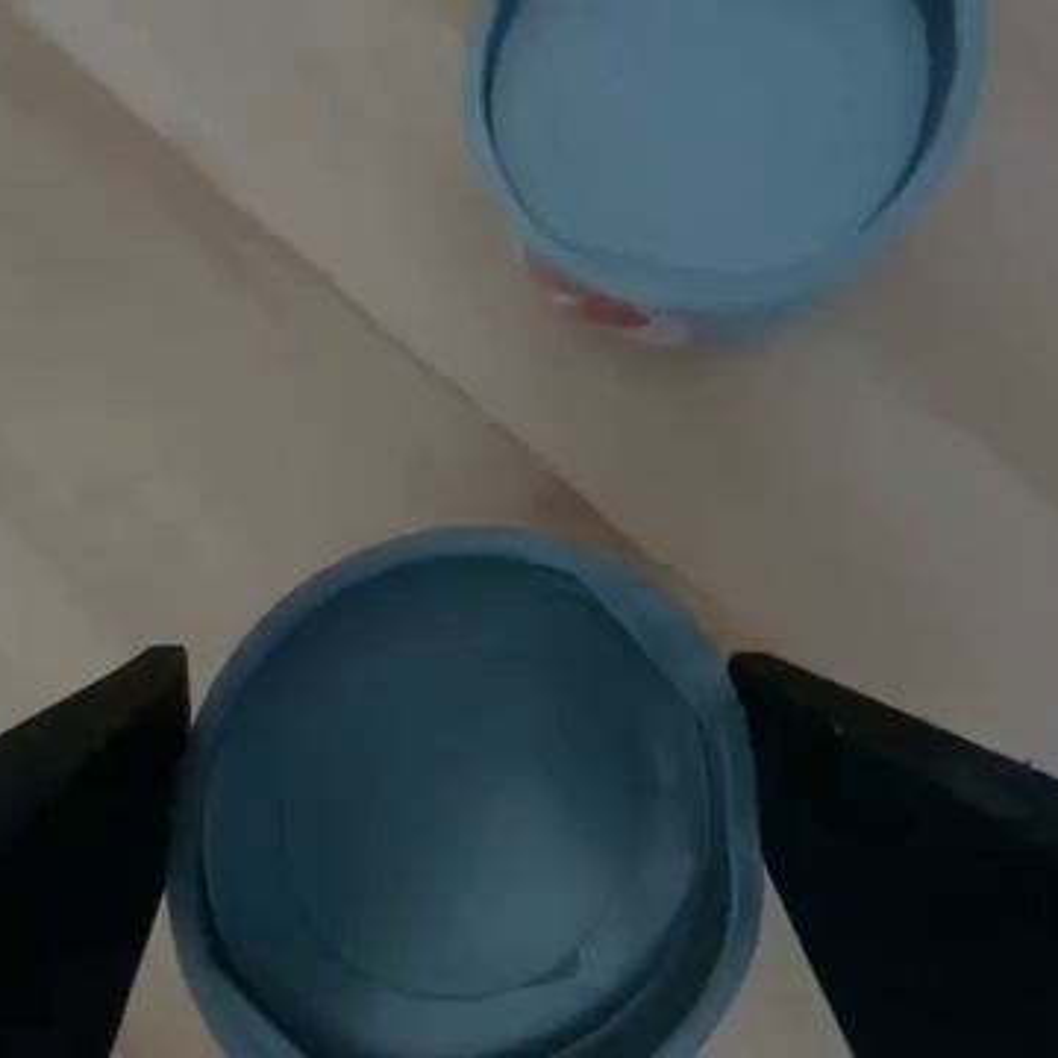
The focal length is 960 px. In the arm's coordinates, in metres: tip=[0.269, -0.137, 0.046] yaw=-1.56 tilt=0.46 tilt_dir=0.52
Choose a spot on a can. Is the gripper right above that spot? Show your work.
Can: pixel (462, 800)
Where the gripper would land: (483, 705)
Offset right in the picture ≈ -0.002 m
Offset up in the picture ≈ -0.011 m
Picture right, in the arm's axes = (cos(yaw), sin(yaw)) = (cos(-1.56), sin(-1.56)) = (0.011, -1.000)
Picture up, in the arm's axes = (-sin(yaw), cos(yaw)) = (1.000, 0.011)
Move = offset right * picture right + offset up * picture up = -0.002 * (0.011, -1.000) + (-0.011) * (1.000, 0.011) = (-0.011, 0.002) m
Goal = tip + move = (0.269, -0.137) + (-0.011, 0.002) = (0.258, -0.135) m
Length of the move = sqrt((-0.011)^2 + 0.002^2) = 0.011 m
Lined up (within 0.02 m)? 0.011 < 0.02, so yes
